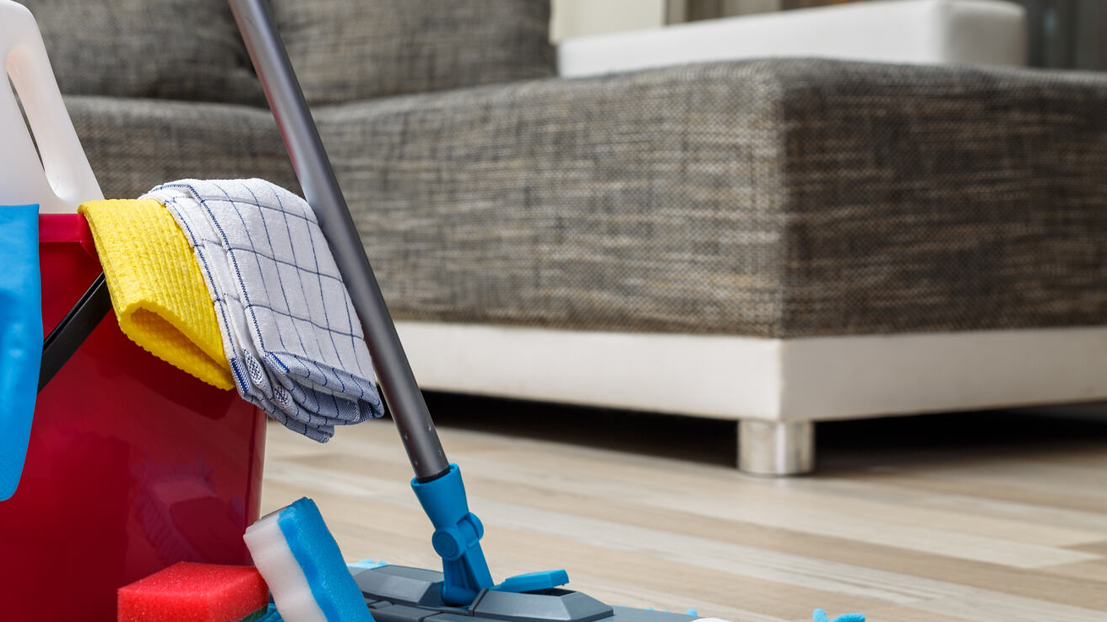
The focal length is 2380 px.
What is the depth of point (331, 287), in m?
1.369
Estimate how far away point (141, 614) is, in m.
1.211
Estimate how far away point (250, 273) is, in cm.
128.7
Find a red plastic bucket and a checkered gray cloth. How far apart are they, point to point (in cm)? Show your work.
Red plastic bucket: pixel (35, 543), depth ≈ 129.9 cm
Checkered gray cloth: pixel (277, 301), depth ≈ 130.6 cm
Difference across the image ≈ 18.7 cm
Depth difference = 130.6 - 129.9 = 0.7 cm
Distance = √(difference across the image² + depth difference²) = √(18.7² + 0.7²) = 18.7 cm
